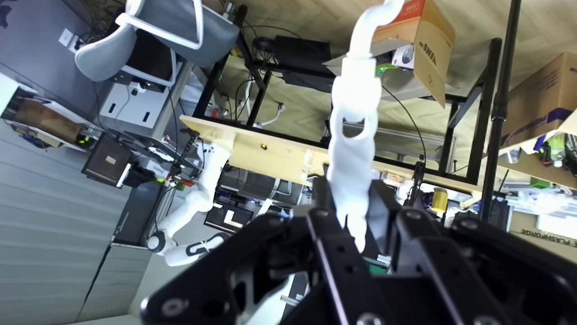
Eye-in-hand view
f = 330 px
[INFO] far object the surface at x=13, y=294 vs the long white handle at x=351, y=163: The surface at x=13, y=294.
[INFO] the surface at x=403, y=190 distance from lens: 1.51m.
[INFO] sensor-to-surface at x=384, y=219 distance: 0.14m.
